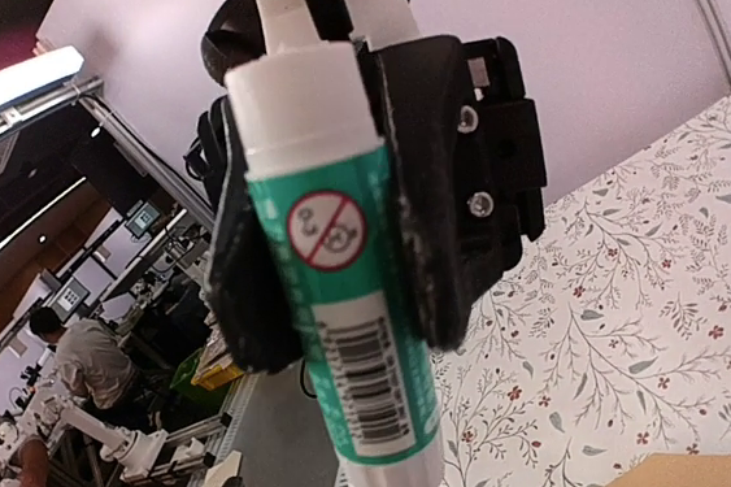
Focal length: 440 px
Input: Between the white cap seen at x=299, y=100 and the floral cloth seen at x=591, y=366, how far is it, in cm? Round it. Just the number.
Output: 50
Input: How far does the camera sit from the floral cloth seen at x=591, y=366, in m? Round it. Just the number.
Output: 0.42
